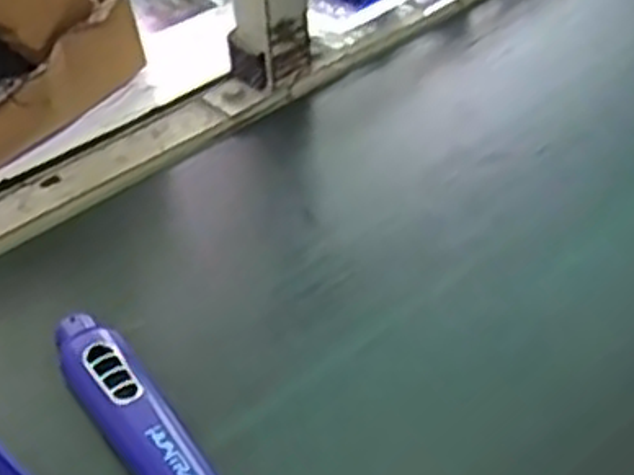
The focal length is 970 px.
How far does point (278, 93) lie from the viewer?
2.482ft

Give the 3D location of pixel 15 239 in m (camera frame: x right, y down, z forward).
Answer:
(-0.197, 0.002, 0.636)

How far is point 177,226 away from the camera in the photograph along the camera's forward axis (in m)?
0.658

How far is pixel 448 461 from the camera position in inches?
21.90

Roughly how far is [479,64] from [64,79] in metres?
0.350

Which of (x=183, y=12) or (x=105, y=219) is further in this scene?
(x=183, y=12)

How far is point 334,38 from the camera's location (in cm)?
79.9

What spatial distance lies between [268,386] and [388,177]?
0.198 m

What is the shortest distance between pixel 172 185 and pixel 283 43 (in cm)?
14.1

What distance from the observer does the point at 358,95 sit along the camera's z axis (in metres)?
0.802

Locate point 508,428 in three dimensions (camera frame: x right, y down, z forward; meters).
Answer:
(0.111, 0.111, 0.556)

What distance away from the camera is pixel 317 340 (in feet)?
1.898

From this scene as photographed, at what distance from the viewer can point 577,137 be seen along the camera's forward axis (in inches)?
28.64

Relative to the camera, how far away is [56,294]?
1.993ft

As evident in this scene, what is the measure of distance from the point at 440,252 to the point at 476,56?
289 mm

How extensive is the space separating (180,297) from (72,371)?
0.322 ft

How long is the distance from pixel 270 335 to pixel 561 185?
0.767 ft

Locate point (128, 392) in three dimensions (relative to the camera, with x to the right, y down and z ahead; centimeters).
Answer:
(-10.1, 8.3, 51.4)

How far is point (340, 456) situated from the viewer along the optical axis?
55.2 cm
